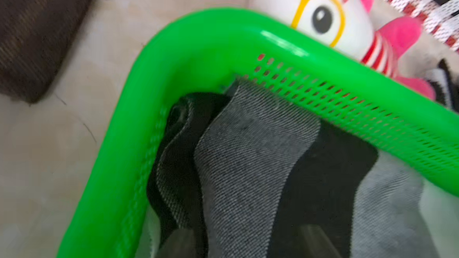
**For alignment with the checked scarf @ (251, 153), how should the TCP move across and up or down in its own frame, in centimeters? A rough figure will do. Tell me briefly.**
You'd move 1 centimeter right and 4 centimeters down.

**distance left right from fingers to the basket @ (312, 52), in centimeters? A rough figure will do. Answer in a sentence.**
The lateral offset of the basket @ (312, 52) from the gripper fingertips is 5 centimeters right.

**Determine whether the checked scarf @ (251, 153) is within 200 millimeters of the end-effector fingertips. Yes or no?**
yes

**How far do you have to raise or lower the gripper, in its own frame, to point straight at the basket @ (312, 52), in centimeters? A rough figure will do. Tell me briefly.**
It's 3 centimeters up.

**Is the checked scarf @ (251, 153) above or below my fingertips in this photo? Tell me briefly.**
The checked scarf @ (251, 153) appears above the fingertips in the photo.

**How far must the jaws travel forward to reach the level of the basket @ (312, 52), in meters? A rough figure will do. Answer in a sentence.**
The forward distance from the fingertips along the approach axis to the basket @ (312, 52) is 0.10 meters.

